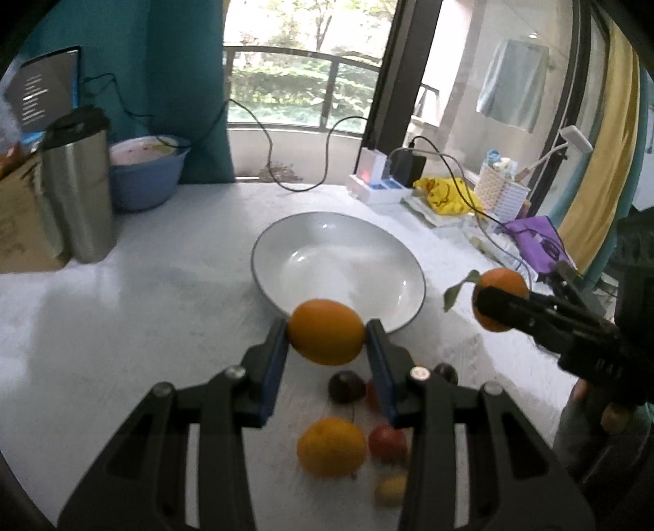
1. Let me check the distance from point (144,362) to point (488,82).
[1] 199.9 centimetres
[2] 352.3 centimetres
[1] 199.9 centimetres
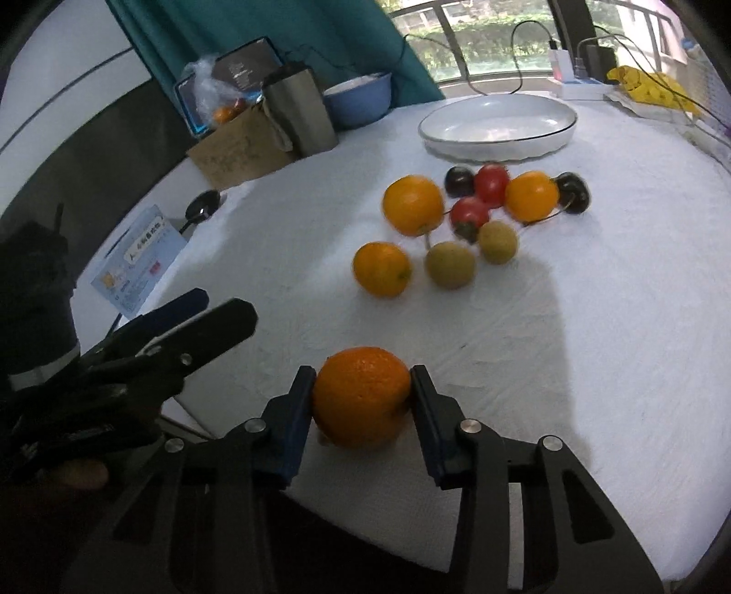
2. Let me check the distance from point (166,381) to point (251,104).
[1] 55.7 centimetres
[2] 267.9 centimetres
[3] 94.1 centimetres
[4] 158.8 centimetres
[1] 55.7 centimetres
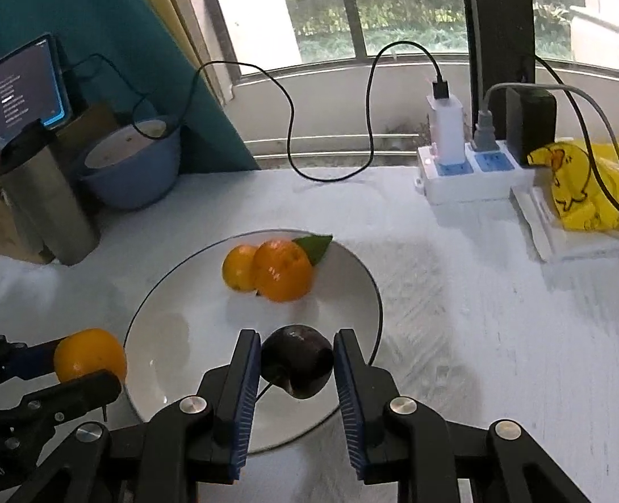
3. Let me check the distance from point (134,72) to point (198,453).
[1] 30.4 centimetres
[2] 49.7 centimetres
[2] 49.7 centimetres
